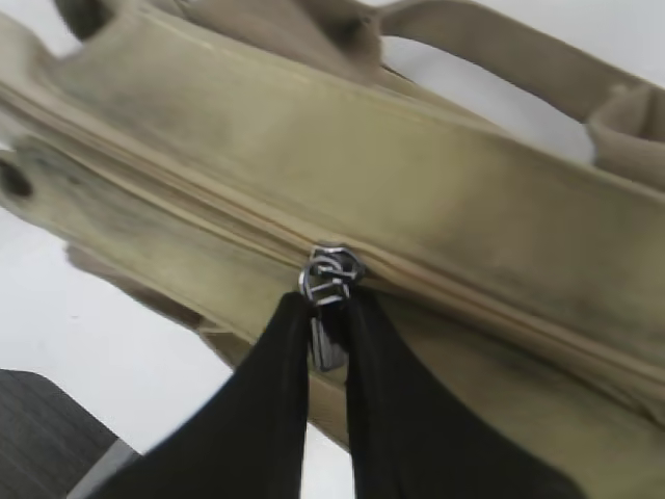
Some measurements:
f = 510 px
How much further from the camera does the surface at (154, 336) appear to be than the surface at (396, 456)? Measure in cm. Just the number.

31.6

How much further from the camera does the surface at (154, 370) appear to be than the surface at (443, 437)? Measure in cm. Just the number.

31.3

How much further from the camera does the surface at (537, 183) appear to be than the surface at (406, 418)? Measure in cm. Just the number.

4.7

